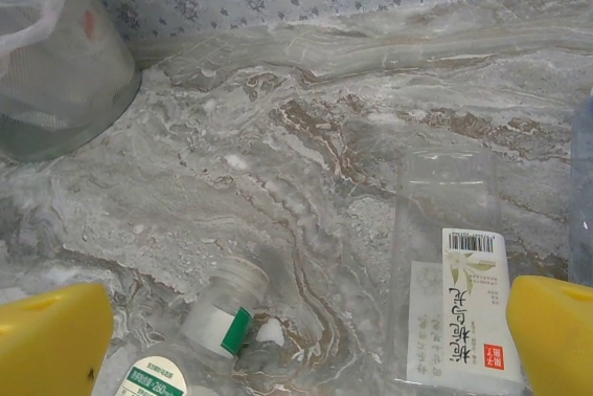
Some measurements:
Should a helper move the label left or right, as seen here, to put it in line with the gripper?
left

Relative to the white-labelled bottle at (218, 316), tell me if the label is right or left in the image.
right

